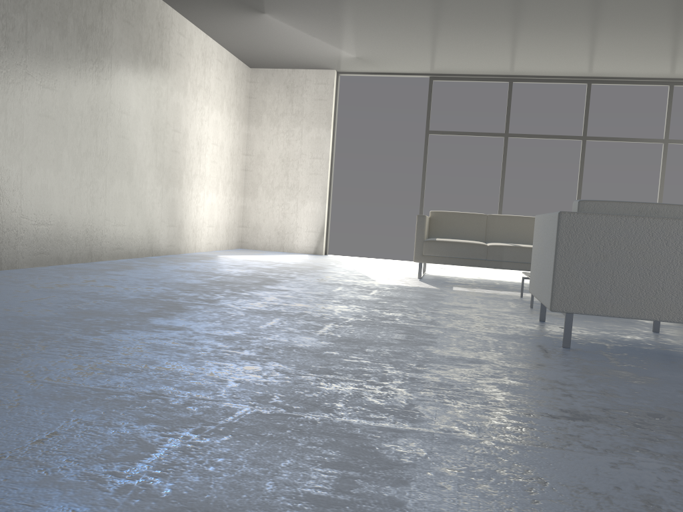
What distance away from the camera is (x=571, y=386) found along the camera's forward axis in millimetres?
1933

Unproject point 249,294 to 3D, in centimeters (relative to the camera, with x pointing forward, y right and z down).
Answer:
(363, -57, 24)

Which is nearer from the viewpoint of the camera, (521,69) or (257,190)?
(521,69)

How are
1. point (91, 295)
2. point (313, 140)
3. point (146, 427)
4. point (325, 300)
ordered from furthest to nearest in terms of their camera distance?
point (313, 140) > point (325, 300) > point (91, 295) > point (146, 427)

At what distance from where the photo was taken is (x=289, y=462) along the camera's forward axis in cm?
118

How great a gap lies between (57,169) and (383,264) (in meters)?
3.84

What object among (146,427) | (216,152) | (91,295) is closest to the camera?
(146,427)

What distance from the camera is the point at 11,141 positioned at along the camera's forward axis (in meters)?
3.97

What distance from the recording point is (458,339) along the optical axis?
2.61m

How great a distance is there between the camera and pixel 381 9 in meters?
5.56

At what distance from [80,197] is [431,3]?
3.48m

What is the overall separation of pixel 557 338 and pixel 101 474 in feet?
7.47

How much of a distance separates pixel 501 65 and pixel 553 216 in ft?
16.6

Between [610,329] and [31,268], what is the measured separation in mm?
3823

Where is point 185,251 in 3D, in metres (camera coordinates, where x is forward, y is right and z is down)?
(6.63, -1.75, -0.05)

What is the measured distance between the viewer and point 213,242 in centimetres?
740

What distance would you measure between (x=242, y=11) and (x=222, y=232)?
2.82m

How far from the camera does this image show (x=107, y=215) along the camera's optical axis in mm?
5119

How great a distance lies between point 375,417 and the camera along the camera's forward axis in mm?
1494

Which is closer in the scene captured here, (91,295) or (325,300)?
(91,295)

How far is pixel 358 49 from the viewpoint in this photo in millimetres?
6931

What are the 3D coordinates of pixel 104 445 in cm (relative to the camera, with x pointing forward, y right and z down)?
(120, -48, 39)

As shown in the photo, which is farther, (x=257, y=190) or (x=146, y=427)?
(x=257, y=190)
